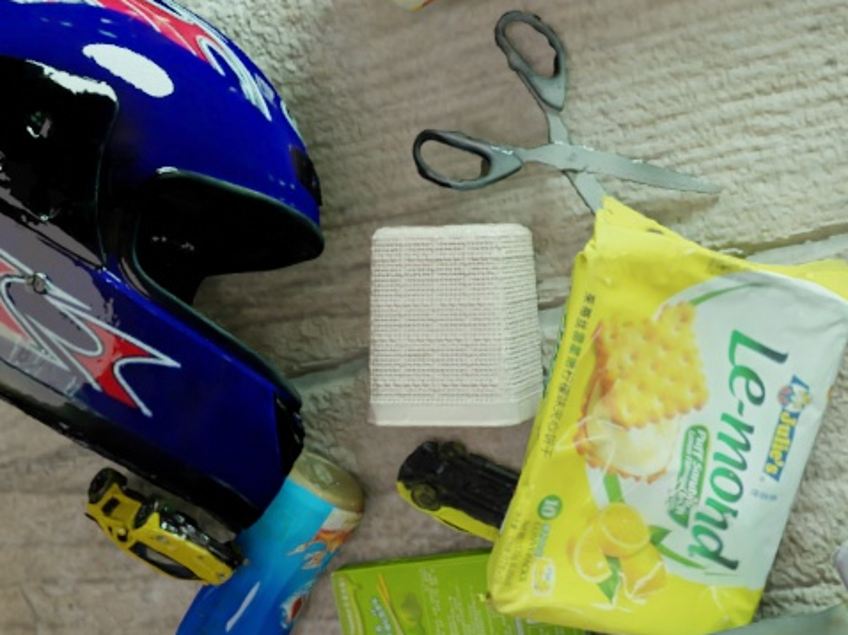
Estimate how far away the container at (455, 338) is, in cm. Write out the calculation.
Endpoints: (454, 224), (453, 428)
True size ≈ 11.7 cm
Apparent size = √((454 - 453)² + (428 - 224)²) = 204 px
Focal length ≈ 1630 px
Depth = focal length × true size / apparent size = 1630 × 11.7 / 204 = 93.5 cm
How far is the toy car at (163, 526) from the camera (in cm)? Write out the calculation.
Endpoints: (87, 489), (233, 575)
True size ≈ 10.2 cm
Apparent size = √((233 - 87)² + (575 - 489)²) = 169 px
Depth = focal length × true size / apparent size = 1630 × 10.2 / 169 = 98.4 cm
